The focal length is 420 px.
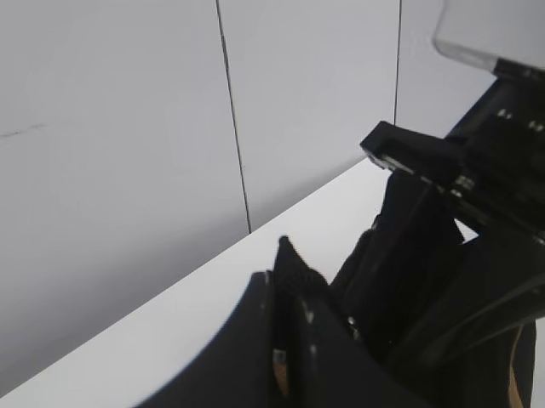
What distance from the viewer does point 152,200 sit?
543 mm

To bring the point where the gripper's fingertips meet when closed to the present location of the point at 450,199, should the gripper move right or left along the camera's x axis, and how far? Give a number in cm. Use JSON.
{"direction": "right", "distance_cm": 6.3}

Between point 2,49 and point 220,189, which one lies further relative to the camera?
point 220,189

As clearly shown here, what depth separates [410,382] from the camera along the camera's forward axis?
0.139 meters

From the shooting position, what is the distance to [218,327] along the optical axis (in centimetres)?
47.0

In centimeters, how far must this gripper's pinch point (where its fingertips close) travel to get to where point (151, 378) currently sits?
36.5

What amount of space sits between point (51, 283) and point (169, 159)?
0.654ft

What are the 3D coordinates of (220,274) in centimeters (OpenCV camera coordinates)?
(-7.2, 10.7, 54.7)

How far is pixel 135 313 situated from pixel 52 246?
0.123 metres

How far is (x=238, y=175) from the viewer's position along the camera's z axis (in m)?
0.631

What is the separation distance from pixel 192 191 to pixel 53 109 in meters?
0.206

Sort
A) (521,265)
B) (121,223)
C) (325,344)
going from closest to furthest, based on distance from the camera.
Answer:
1. (325,344)
2. (521,265)
3. (121,223)

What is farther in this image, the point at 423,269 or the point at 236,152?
the point at 236,152

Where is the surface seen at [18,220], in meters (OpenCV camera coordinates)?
(-0.269, 0.030, 0.441)

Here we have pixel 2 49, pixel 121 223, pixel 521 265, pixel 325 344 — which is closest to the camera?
pixel 325 344

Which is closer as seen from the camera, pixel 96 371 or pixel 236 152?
pixel 96 371

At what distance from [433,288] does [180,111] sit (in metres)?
0.436

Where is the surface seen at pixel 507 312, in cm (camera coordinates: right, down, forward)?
(7.8, 4.0, 14.1)

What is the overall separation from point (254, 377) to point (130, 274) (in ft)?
1.733

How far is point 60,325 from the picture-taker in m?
0.507

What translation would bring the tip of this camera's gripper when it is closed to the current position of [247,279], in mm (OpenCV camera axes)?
(-38, 79, 413)

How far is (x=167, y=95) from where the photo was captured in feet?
1.665

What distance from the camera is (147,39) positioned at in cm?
46.9

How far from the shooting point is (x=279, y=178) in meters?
0.690

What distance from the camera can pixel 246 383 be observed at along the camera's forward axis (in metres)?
0.067

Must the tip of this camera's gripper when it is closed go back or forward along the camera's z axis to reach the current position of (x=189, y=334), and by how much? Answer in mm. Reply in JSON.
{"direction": "forward", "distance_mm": 348}

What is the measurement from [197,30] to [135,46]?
82mm
